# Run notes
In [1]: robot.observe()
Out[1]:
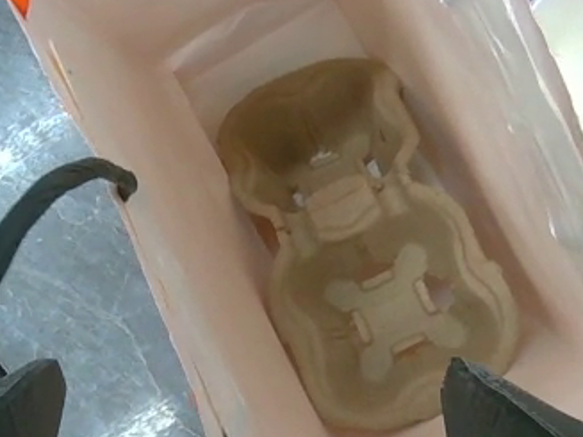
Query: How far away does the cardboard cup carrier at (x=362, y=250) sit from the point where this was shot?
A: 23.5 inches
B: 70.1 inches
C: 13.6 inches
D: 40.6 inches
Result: C
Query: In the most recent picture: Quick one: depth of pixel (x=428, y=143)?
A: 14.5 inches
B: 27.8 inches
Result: A
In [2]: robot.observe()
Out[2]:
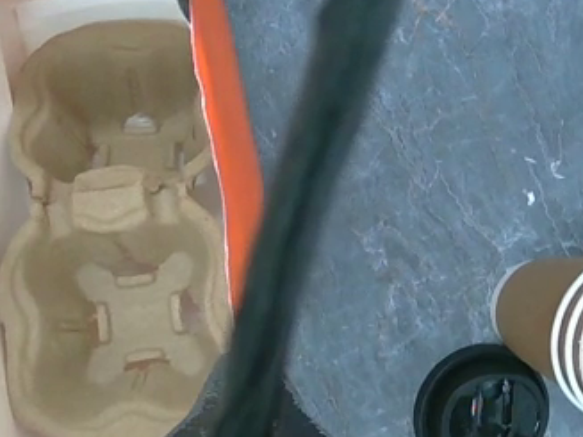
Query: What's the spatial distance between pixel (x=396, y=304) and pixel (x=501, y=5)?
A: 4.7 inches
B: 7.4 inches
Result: B
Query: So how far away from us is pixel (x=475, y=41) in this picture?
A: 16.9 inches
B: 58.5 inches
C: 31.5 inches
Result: A
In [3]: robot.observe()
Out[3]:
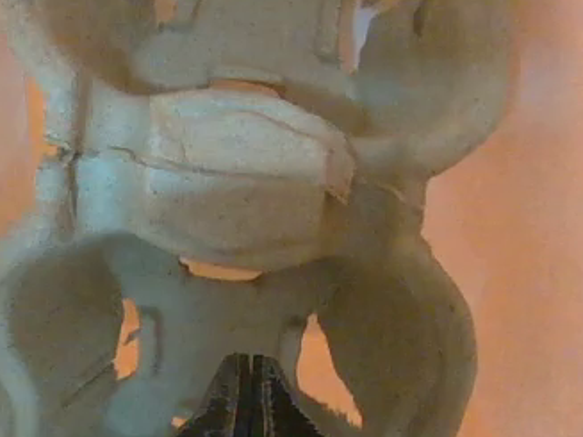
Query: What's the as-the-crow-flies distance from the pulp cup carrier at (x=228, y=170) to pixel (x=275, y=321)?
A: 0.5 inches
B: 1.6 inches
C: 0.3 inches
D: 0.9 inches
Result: B
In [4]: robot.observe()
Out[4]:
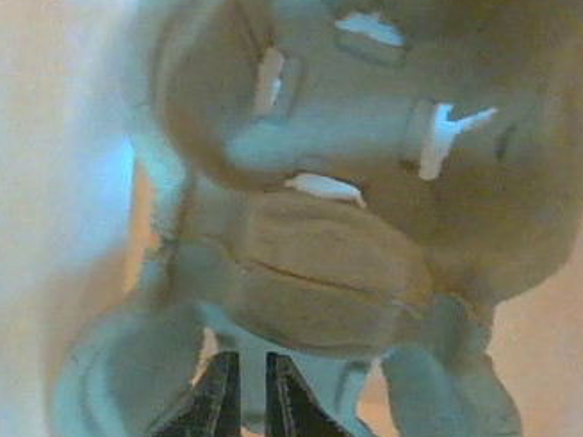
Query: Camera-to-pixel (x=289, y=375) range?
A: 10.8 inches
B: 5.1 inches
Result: B
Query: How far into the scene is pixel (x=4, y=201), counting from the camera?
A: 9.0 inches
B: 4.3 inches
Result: A
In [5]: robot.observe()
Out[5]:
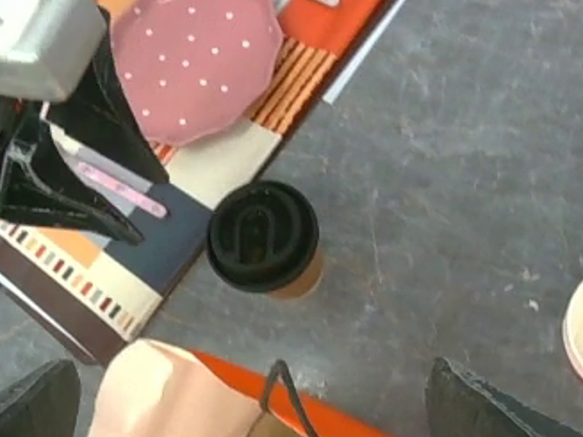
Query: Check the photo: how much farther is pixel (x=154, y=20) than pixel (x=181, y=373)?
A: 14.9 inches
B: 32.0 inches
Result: A
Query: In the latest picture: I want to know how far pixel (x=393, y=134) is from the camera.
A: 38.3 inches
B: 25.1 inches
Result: B
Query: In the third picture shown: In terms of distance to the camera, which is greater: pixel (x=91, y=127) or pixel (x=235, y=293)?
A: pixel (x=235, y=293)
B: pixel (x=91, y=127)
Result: A
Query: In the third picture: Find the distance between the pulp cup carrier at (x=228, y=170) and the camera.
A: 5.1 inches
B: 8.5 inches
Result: A
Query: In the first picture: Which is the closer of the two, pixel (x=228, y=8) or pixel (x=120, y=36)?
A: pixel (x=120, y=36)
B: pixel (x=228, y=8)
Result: A
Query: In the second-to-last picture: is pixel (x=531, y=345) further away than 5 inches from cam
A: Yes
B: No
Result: A
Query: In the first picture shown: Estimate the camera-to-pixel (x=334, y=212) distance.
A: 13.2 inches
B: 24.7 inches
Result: A
